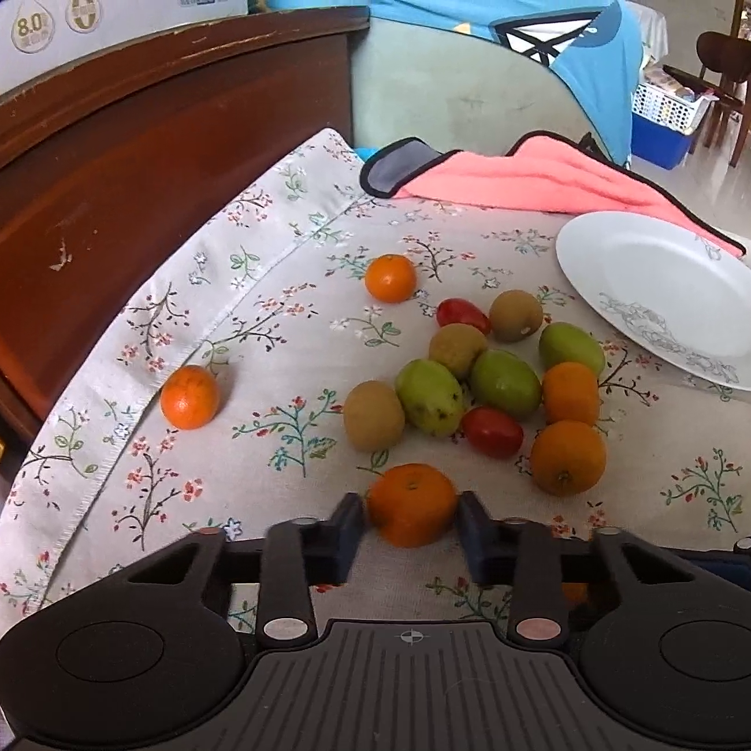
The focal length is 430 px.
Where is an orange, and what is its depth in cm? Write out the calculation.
Pixel: (411, 504)
Edge pixels: (375, 528), (451, 481)
Apparent span = √((451 − 375)² + (528 − 481)²) = 89 px
Physical span ≈ 3.2 cm
Depth = focal length × physical span ÷ apparent span = 430 × 3.2 ÷ 89 = 15.5 cm
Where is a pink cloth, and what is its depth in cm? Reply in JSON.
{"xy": [534, 179], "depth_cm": 32.7}
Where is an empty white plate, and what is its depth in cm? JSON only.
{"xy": [673, 289], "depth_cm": 26.5}
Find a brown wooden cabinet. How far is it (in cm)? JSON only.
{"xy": [95, 191], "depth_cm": 16.8}
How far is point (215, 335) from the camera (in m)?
0.23
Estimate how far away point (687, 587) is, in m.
0.06
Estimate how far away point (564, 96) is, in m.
0.34
